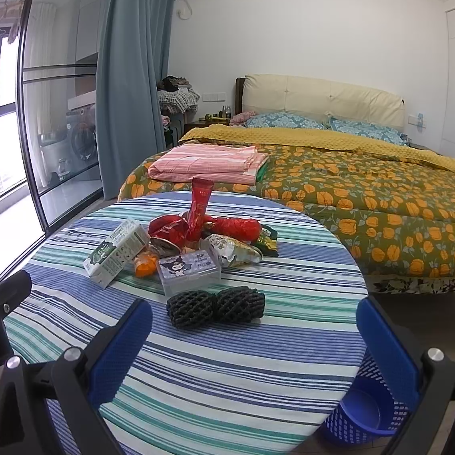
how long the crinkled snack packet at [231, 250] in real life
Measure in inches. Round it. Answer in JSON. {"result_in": 4}
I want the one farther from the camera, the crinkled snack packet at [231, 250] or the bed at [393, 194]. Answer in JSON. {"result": "bed"}
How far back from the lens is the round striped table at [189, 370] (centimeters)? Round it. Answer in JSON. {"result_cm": 24}
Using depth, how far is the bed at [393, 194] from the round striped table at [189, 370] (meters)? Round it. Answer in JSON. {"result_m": 0.75}
